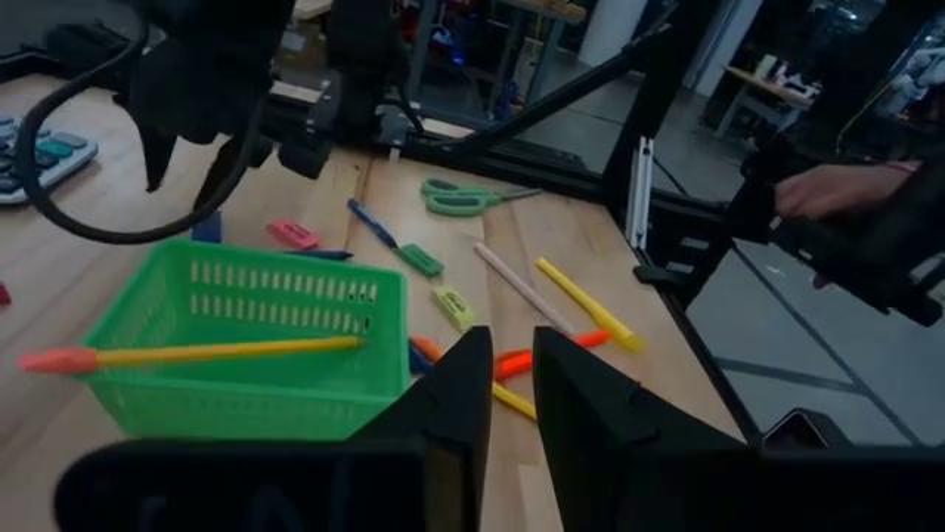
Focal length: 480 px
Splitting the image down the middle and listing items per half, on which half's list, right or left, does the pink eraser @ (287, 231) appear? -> left
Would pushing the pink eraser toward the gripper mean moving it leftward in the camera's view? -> no
